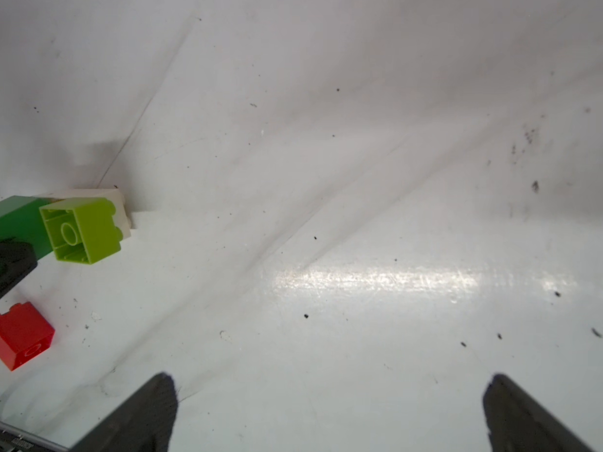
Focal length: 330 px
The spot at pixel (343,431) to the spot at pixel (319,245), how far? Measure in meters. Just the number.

0.121

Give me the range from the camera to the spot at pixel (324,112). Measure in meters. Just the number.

0.150

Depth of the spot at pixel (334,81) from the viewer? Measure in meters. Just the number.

0.143

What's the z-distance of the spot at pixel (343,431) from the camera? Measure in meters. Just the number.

0.213

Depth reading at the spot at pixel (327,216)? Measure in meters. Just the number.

0.167

